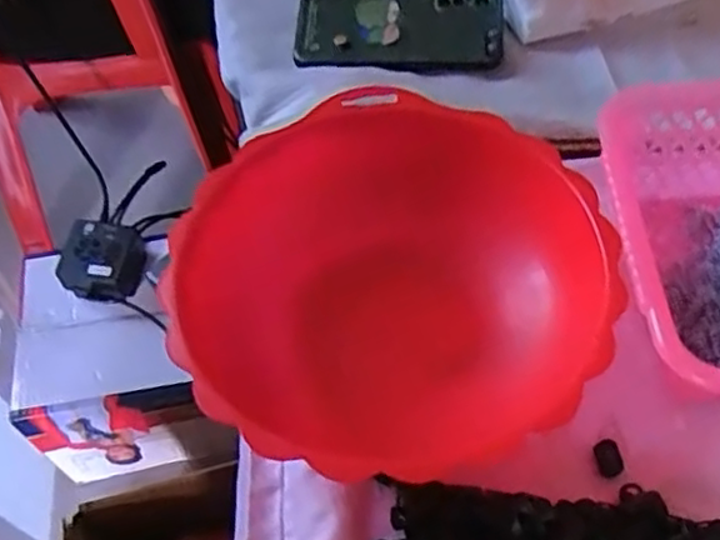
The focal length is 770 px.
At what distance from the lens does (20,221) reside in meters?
1.277

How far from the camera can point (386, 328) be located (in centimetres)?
52.5

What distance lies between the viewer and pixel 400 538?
1.310 feet

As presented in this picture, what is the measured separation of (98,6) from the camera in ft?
2.834

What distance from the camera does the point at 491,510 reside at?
1.281 ft

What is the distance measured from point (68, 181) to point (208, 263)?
0.825 m

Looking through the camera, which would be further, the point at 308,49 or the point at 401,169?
the point at 308,49

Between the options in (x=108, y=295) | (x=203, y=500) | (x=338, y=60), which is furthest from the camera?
(x=108, y=295)

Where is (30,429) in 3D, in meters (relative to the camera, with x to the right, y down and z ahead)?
(-0.354, 0.176, 0.850)

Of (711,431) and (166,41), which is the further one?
(166,41)

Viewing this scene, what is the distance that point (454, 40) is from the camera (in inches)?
24.05

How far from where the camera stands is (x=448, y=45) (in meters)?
0.609

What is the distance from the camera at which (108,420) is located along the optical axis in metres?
0.858

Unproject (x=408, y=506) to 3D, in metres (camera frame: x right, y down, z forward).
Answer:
(0.027, 0.130, 0.408)

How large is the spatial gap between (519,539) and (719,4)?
1.611 feet

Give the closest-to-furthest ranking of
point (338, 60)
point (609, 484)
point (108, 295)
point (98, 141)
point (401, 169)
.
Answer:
1. point (609, 484)
2. point (401, 169)
3. point (338, 60)
4. point (108, 295)
5. point (98, 141)

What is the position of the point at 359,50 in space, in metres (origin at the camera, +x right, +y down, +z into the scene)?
(0.002, -0.164, 0.614)

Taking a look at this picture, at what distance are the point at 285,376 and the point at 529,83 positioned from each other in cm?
29.9

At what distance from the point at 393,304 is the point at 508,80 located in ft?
0.686

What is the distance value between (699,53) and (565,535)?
42.7 centimetres

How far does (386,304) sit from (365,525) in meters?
0.166

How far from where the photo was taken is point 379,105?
0.498 metres

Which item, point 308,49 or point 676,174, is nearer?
point 676,174
